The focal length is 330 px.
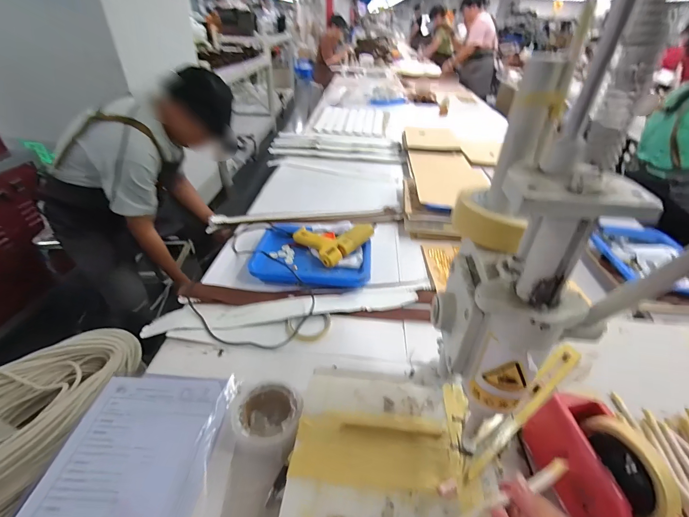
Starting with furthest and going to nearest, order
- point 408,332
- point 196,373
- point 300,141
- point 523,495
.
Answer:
point 300,141 > point 408,332 > point 196,373 > point 523,495

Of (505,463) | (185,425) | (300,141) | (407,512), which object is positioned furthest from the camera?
(300,141)

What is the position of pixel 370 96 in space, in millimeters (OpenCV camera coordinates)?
(168, -1033, 2133)

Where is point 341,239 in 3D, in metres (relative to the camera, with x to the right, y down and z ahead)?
(-0.008, -0.047, 0.821)

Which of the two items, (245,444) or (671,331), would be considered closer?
(245,444)

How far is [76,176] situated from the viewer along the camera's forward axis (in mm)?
1017

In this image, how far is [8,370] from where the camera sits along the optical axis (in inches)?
29.29

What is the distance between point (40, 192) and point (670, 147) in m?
2.490

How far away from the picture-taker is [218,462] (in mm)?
463

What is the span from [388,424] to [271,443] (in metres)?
0.161

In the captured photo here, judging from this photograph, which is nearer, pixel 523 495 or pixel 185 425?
pixel 523 495

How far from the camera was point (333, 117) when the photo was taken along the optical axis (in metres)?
1.898

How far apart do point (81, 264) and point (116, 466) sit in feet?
2.955

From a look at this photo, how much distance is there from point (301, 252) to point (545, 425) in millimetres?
607

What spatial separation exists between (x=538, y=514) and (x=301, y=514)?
243mm

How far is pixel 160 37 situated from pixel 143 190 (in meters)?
1.050

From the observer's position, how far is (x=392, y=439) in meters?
0.444

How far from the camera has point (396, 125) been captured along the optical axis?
75.02 inches

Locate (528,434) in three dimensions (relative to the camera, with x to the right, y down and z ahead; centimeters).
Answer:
(23.9, 22.9, 43.5)

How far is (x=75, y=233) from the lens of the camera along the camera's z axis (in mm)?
1075

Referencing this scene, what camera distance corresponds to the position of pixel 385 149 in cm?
149.1

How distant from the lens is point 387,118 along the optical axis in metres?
1.968

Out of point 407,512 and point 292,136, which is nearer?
point 407,512
